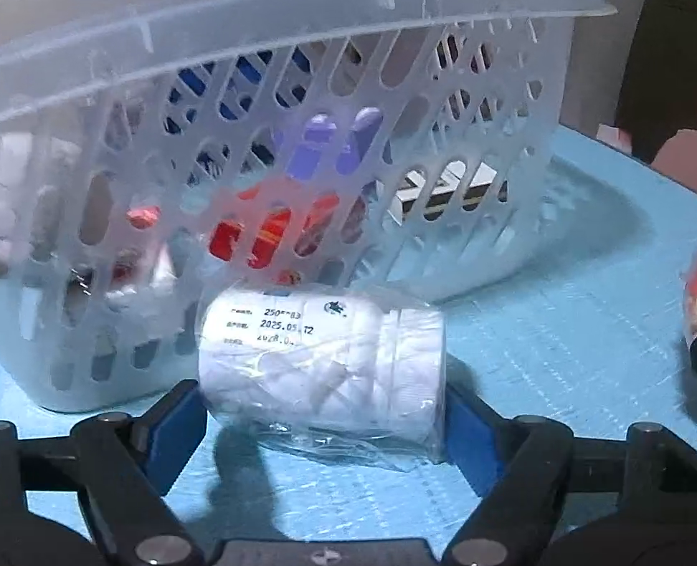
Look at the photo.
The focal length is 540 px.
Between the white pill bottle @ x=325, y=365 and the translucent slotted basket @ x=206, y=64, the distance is 8.3 cm.
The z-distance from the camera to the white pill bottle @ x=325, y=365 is 13.4 cm.
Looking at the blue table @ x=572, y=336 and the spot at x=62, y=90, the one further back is the blue table @ x=572, y=336.
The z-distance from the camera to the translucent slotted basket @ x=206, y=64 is 12.5 cm.
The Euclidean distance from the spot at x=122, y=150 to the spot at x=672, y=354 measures 20.1 cm.
